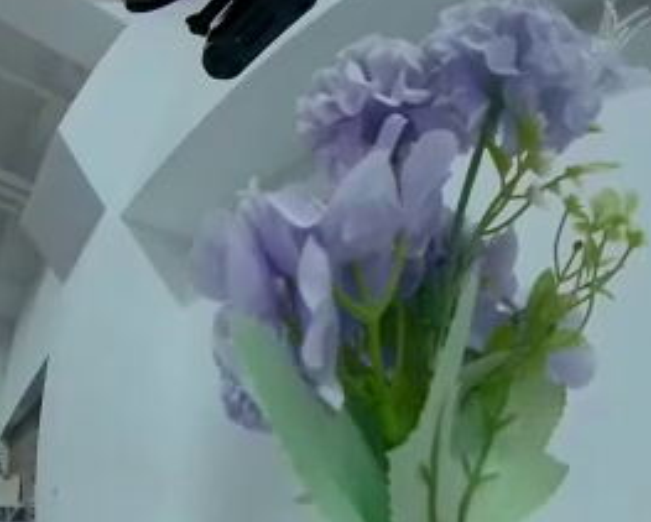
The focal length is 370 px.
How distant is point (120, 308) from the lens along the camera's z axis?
72.1 cm

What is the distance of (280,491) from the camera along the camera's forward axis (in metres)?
0.43

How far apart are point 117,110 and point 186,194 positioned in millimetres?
258

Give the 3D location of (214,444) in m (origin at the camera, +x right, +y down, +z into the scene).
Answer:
(-0.193, 0.283, 0.567)

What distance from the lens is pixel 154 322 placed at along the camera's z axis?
0.75m

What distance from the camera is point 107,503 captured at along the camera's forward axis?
0.59 meters

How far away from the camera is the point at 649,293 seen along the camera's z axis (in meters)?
0.22

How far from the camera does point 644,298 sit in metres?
0.22

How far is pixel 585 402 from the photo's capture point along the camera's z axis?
22.3cm

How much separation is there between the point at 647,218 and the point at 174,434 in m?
0.80

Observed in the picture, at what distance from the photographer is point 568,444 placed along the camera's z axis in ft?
0.71

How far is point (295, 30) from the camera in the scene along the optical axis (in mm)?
464

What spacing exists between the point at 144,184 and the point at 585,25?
0.72 meters

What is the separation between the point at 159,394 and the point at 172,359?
72mm

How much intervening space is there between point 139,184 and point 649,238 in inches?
30.73

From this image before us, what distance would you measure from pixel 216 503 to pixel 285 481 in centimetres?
18.0

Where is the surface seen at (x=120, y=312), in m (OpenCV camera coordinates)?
(-0.398, 0.083, 0.717)

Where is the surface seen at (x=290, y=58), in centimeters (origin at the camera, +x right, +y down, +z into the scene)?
(-5.3, -26.4, 49.6)
